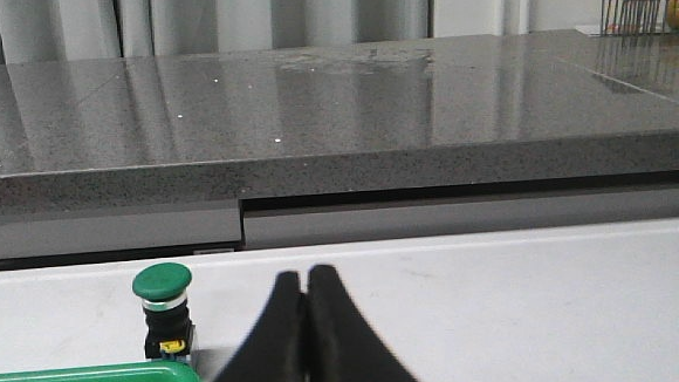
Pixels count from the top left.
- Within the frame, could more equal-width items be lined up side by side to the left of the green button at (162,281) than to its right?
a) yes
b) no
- b
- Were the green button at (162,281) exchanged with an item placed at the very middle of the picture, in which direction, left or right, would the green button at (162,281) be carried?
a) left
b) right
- b
